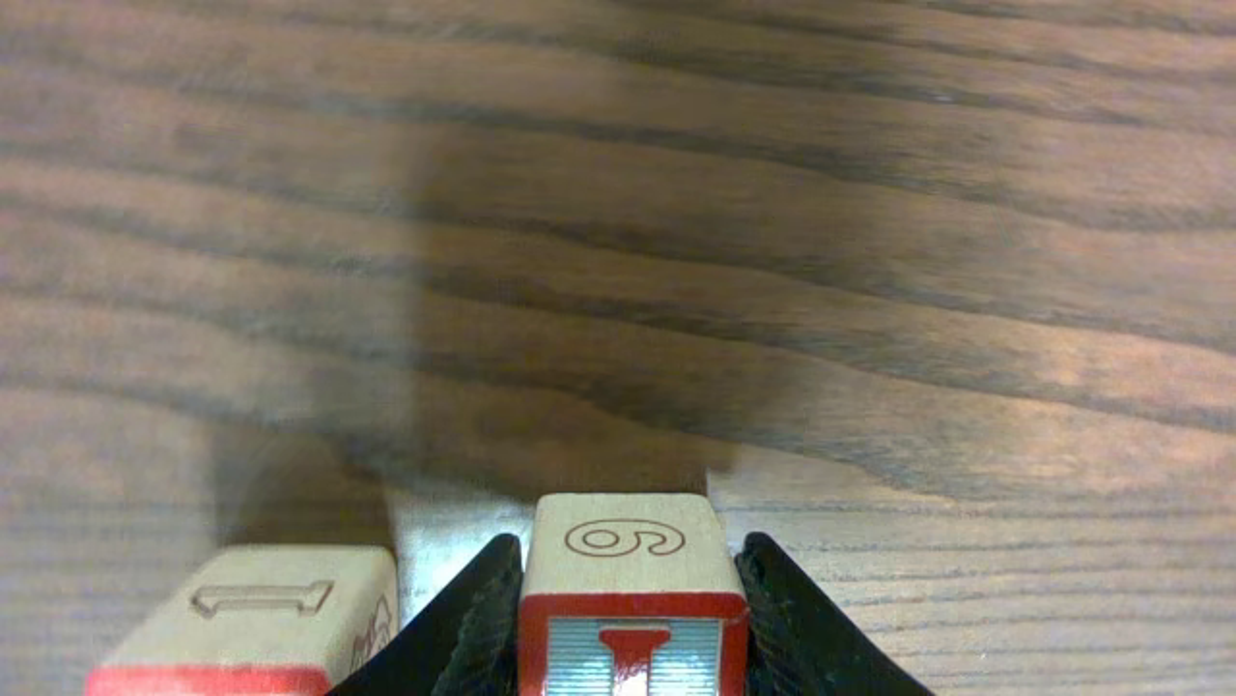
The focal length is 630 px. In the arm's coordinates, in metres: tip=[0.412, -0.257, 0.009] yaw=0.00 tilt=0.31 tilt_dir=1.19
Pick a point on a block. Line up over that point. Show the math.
Block: at (280, 617)
Where the gripper would land: (616, 570)
Error right in the image ≈ -0.048 m
Error up in the image ≈ -0.004 m
Image right, in the arm's axes = (cos(yaw), sin(yaw)) = (cos(0.00), sin(0.00)) = (1.000, 0.000)
Image up, in the arm's axes = (-sin(yaw), cos(yaw)) = (0.000, 1.000)
Move = error right × image right + error up × image up = -0.048 × (1.000, 0.000) + (-0.004) × (0.000, 1.000) = (-0.048, -0.004) m
Goal = tip + move = (0.412, -0.257) + (-0.048, -0.004) = (0.364, -0.261) m
Length of the move = √((-0.048)² + (-0.004)²) = 0.048 m
Already lined up (within 0.02 m)? 0.048 ≥ 0.02, so no
